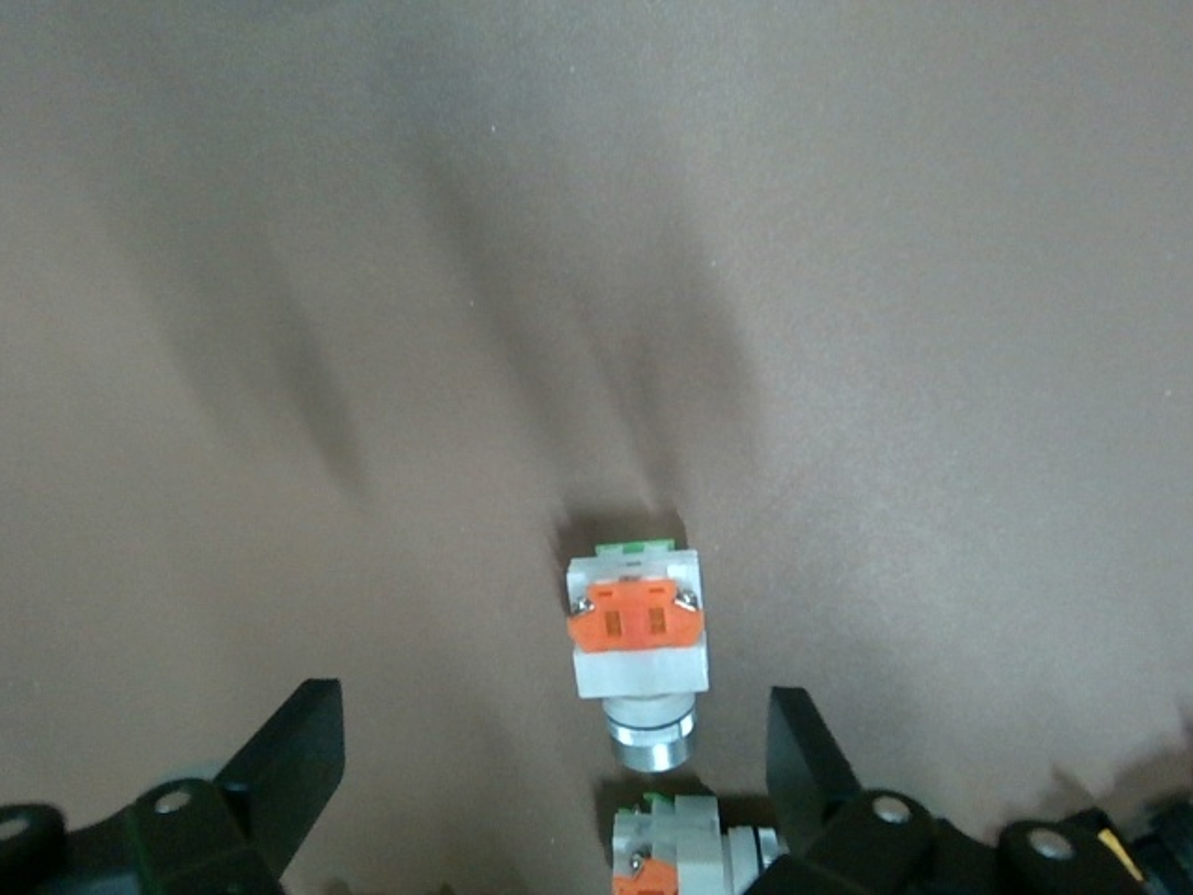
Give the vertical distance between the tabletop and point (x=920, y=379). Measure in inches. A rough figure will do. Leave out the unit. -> 0
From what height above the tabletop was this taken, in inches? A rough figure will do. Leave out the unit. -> 8
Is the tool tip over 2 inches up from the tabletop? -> yes
